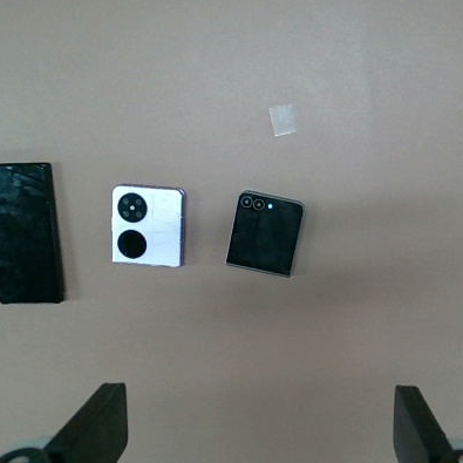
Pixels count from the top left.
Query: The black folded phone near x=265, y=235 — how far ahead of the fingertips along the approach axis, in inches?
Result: around 12.9 inches
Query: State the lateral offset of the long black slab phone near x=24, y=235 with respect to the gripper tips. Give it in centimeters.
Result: left: 28.3 centimeters
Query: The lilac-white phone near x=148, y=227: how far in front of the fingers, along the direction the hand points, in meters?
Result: around 0.325 meters
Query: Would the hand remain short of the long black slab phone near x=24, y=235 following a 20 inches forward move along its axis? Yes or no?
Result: no
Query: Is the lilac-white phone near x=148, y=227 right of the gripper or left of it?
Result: left
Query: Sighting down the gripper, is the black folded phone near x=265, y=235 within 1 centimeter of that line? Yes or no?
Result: no
